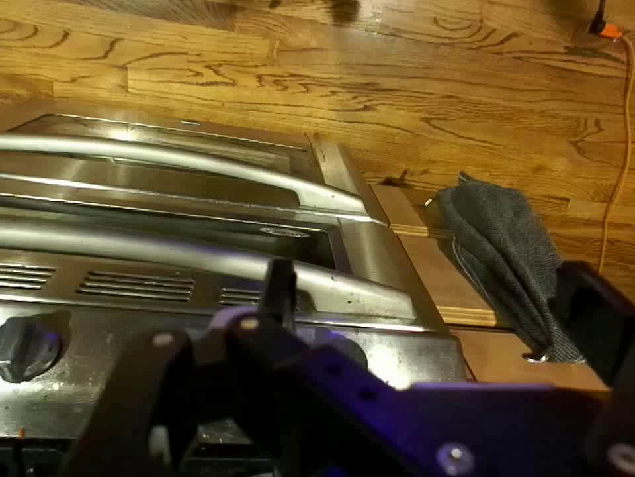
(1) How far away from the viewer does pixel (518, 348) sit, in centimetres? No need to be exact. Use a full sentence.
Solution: Pixel (518, 348) sits 61 centimetres from the camera.
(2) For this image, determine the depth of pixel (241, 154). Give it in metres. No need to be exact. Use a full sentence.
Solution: The estimated depth of pixel (241, 154) from the camera is 1.01 metres.
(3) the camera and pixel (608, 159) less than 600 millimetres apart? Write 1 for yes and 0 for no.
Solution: 0
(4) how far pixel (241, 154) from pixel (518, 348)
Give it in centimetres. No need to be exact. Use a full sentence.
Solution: As the crow flies, pixel (241, 154) to pixel (518, 348) is 65 centimetres.
